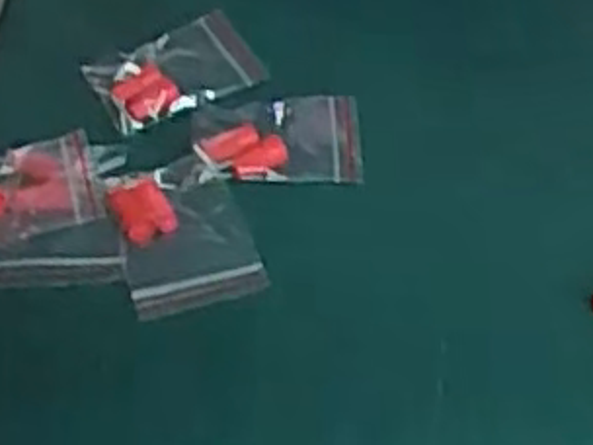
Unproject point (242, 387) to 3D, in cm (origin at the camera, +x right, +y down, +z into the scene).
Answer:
(-1.9, 5.8, 43.1)

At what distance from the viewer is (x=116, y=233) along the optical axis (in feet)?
1.512

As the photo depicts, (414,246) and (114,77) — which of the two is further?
(114,77)

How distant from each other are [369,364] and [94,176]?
0.448 ft

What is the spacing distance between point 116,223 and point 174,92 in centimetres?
7.8

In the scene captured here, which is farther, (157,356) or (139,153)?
(139,153)

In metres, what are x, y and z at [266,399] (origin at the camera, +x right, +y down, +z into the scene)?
(-0.011, 0.062, 0.430)

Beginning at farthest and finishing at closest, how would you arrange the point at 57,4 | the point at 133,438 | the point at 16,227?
1. the point at 57,4
2. the point at 16,227
3. the point at 133,438

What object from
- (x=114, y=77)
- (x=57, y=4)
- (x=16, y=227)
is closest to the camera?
(x=16, y=227)

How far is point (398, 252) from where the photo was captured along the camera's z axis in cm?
47.3

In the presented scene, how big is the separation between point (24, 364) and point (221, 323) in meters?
0.072

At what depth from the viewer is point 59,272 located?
17.88 inches

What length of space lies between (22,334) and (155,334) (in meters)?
0.048

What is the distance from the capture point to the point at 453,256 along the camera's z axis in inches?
18.57

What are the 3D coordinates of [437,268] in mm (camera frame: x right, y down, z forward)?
(55, 18, 467)

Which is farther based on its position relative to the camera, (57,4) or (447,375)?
(57,4)

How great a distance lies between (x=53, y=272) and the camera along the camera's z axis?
17.86 inches

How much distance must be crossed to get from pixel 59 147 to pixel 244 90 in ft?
0.282

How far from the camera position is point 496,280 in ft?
1.508

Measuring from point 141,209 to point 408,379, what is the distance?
123mm

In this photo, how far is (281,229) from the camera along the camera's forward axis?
47.1 centimetres

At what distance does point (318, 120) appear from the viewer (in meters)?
0.511

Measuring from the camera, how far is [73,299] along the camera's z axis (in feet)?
1.467
